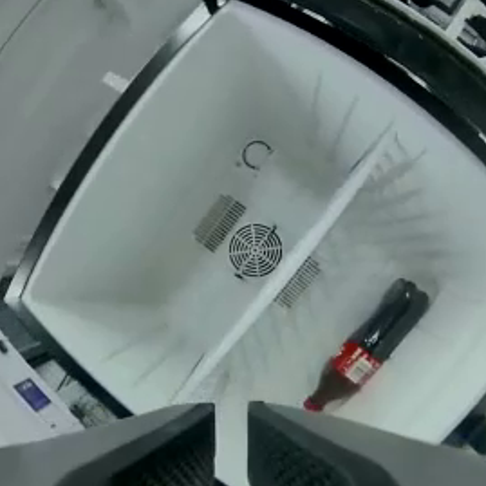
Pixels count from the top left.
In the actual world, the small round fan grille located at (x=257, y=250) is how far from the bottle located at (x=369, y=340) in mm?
approx. 203 mm
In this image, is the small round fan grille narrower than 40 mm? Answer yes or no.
no
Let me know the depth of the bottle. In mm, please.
approx. 343 mm
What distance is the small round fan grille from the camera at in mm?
approx. 401 mm
